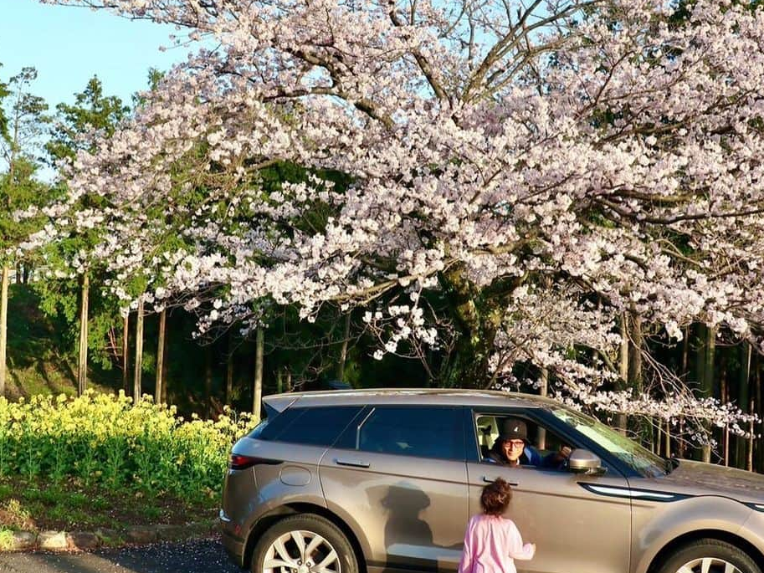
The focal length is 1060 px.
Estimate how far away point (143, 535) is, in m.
9.711
